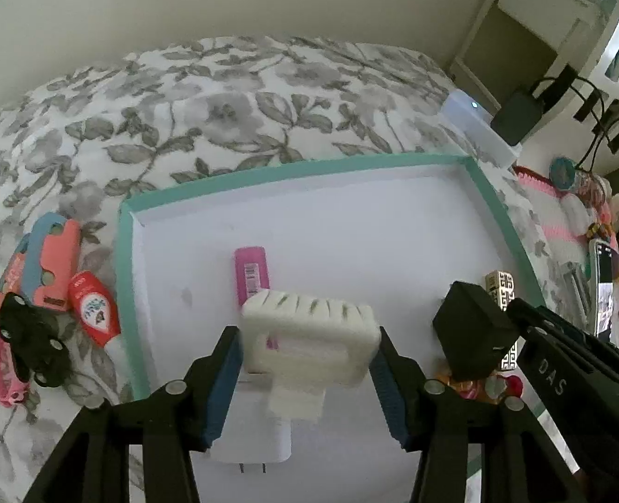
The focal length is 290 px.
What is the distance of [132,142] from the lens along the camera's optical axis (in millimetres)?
210

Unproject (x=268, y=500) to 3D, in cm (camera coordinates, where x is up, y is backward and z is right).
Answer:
(-14.6, -11.9, -2.3)

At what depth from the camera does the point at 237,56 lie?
0.289m

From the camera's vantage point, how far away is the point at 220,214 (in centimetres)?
18.9

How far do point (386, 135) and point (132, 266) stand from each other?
24.7 centimetres

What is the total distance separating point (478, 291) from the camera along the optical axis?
0.498 ft

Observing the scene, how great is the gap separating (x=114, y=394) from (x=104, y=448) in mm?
118

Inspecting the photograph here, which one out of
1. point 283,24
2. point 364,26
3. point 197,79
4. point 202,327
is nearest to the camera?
point 202,327

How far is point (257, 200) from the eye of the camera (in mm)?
197

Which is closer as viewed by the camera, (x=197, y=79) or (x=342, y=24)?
(x=197, y=79)

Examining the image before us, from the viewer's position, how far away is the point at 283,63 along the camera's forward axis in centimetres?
29.1

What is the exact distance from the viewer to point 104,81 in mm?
248

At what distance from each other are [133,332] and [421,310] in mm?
182

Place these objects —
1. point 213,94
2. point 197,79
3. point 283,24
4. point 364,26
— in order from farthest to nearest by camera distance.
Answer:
point 364,26 > point 283,24 > point 197,79 > point 213,94

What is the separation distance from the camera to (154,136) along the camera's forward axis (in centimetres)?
21.5

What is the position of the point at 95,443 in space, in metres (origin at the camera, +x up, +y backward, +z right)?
(-0.049, -0.045, -0.055)

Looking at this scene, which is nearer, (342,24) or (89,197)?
(89,197)

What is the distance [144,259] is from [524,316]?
0.243 m

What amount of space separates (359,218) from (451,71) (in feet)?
1.611

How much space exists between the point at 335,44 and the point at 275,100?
0.660 ft

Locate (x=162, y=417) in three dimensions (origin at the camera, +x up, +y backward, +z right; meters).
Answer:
(-0.044, -0.059, -0.039)

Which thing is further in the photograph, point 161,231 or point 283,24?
point 283,24

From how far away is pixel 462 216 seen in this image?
0.748ft
